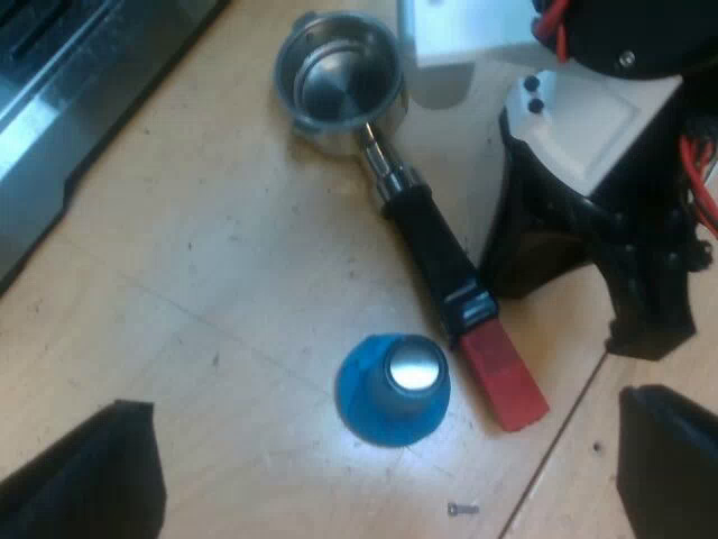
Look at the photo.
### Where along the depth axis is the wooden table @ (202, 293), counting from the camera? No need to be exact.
316 mm

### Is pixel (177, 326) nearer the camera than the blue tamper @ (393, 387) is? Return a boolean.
false

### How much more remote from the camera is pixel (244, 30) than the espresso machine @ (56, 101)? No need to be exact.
75 mm

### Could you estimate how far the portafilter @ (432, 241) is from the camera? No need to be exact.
304 mm

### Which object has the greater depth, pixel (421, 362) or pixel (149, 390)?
pixel (149, 390)

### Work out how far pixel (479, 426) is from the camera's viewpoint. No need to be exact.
311 mm

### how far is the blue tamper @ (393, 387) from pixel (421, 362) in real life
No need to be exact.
14 mm

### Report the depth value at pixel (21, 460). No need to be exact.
292 mm

